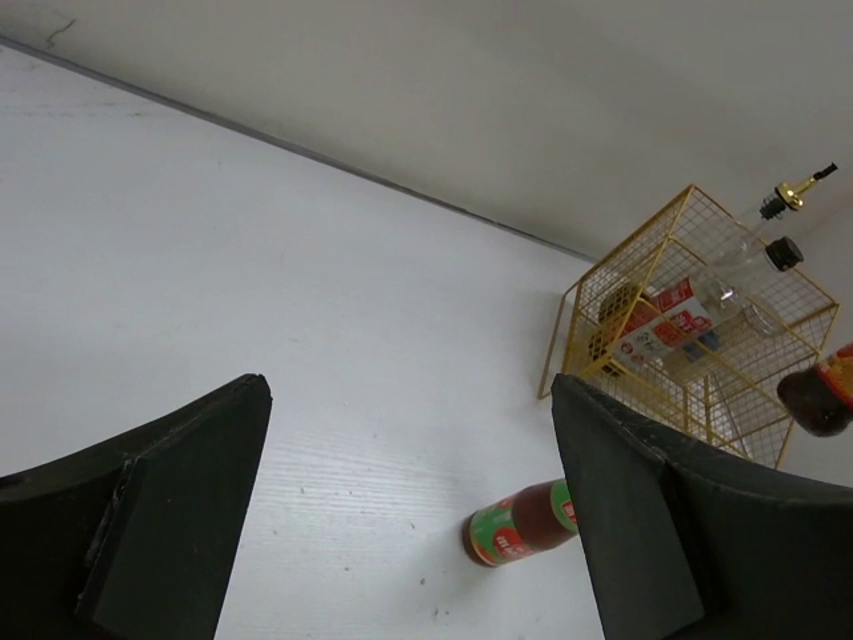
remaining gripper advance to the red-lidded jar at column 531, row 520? 6.1 centimeters.
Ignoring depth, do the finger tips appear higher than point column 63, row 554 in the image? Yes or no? Yes.
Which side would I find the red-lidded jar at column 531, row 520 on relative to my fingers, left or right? Right.
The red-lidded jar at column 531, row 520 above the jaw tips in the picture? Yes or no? No.
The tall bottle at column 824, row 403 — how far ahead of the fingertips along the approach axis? 13.4 centimeters.
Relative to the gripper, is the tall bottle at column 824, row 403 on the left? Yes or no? No.
